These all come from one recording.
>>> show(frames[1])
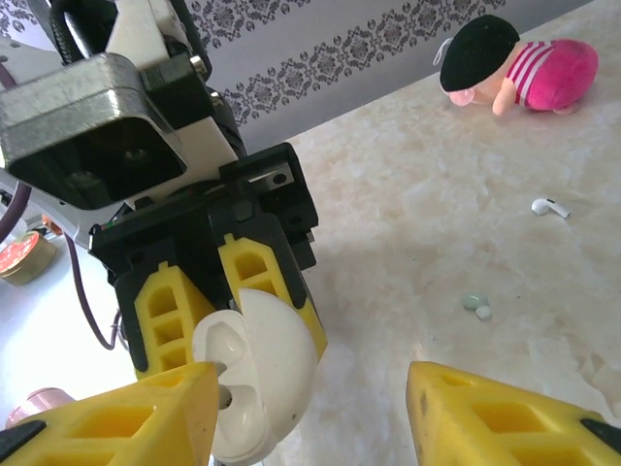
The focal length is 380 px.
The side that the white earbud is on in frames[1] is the right.
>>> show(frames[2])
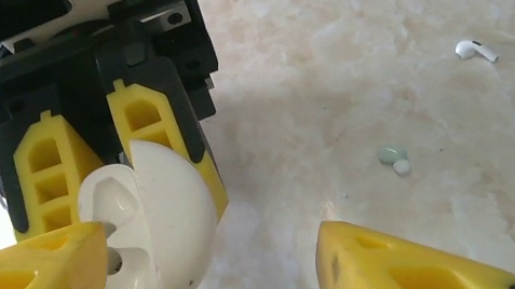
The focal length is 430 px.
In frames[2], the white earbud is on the right.
